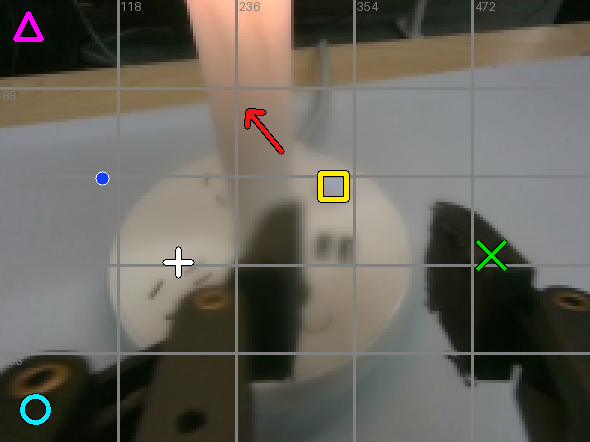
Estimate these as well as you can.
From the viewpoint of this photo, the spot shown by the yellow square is 17.2 centimetres away.
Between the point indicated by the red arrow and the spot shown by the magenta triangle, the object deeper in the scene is the spot shown by the magenta triangle.
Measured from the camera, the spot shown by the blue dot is 22.4 centimetres away.
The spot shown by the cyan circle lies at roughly 5.3 centimetres from the camera.
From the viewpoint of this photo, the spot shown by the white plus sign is 15.1 centimetres away.
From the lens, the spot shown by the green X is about 7.5 centimetres away.
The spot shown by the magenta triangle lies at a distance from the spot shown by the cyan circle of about 156.1 centimetres.
